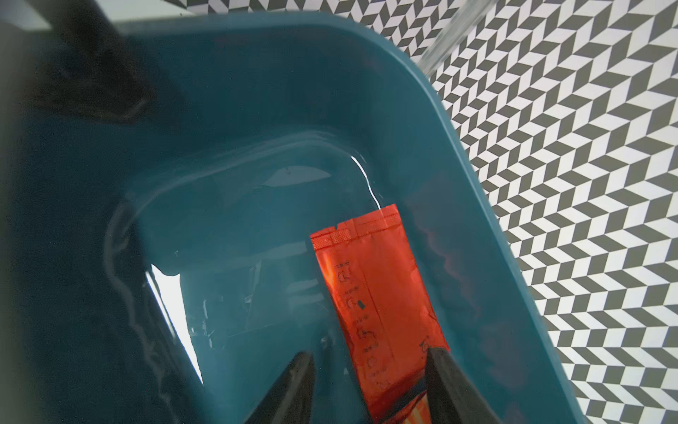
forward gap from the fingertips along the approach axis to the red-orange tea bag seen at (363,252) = 5.0 cm
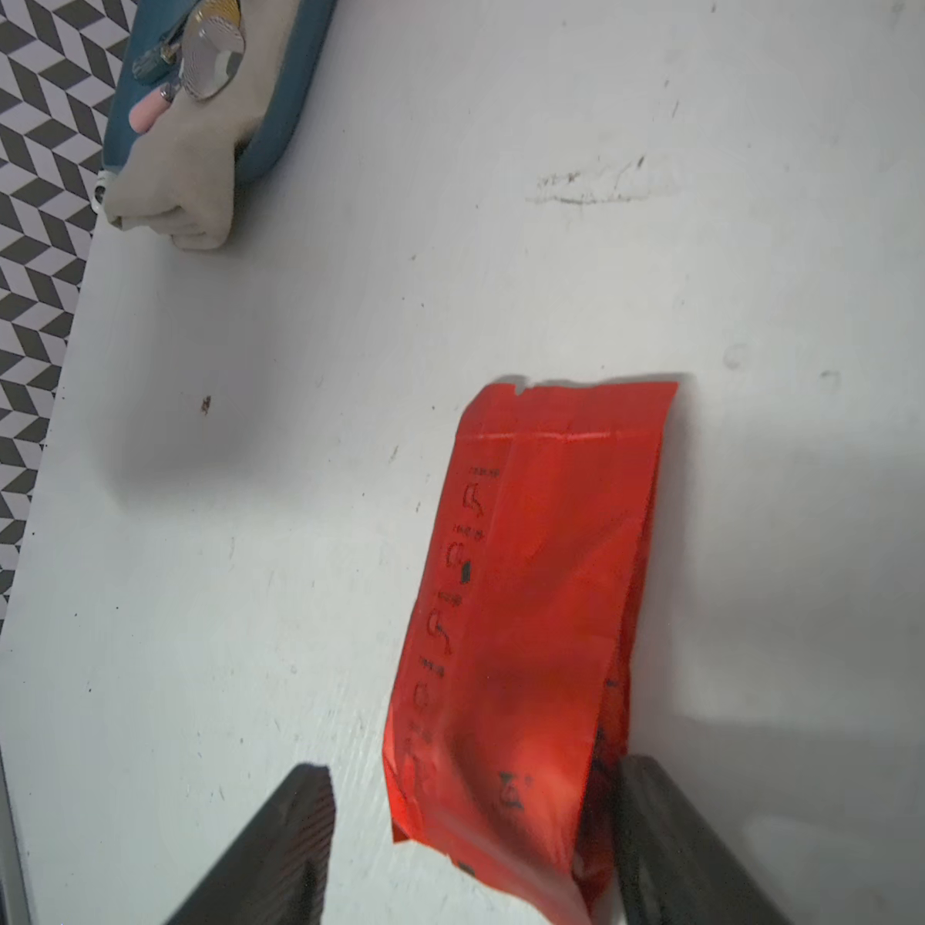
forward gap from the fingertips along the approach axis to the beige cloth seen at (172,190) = 20.1 cm
